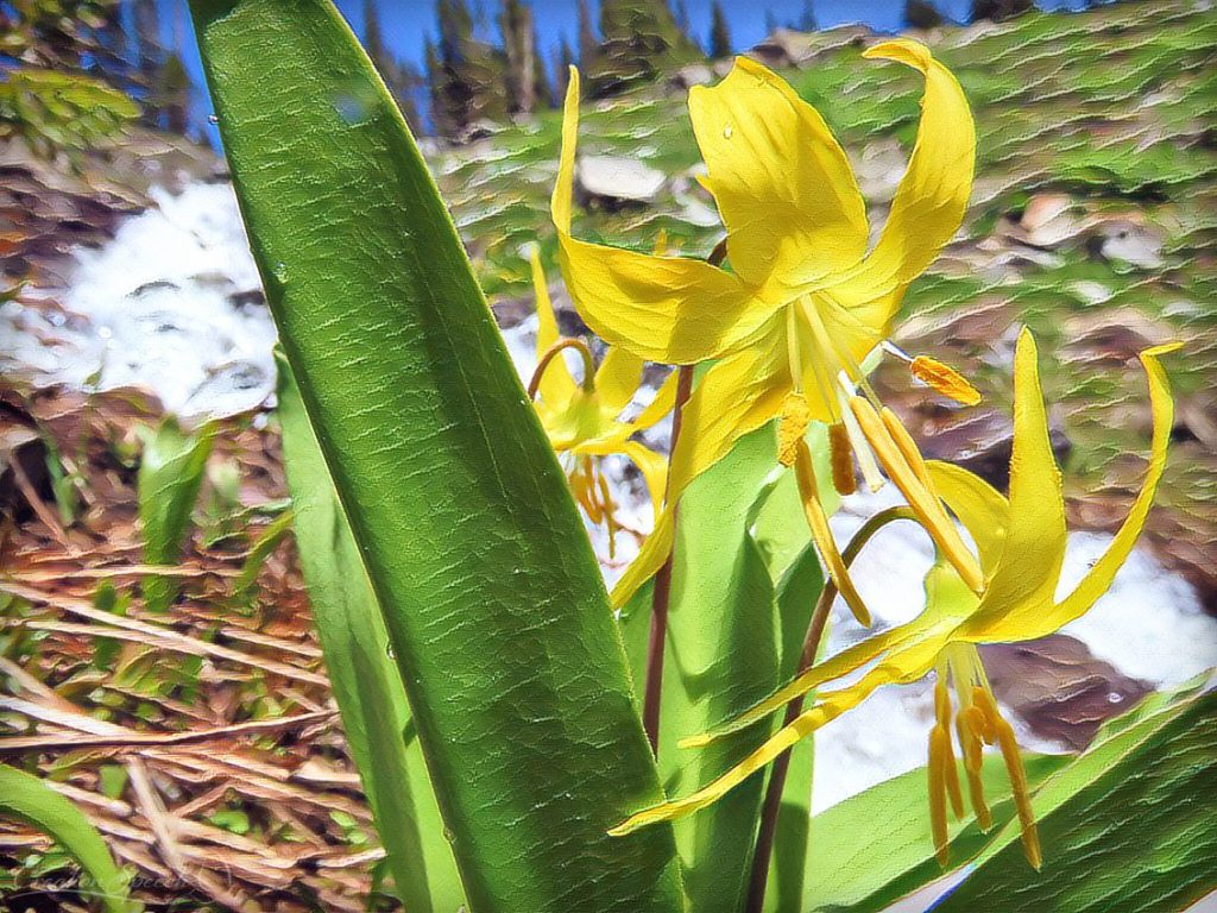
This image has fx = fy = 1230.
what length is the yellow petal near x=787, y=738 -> ~4.0 centimetres
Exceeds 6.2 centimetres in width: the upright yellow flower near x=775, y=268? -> no
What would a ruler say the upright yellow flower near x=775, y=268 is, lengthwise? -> ~7.0 centimetres
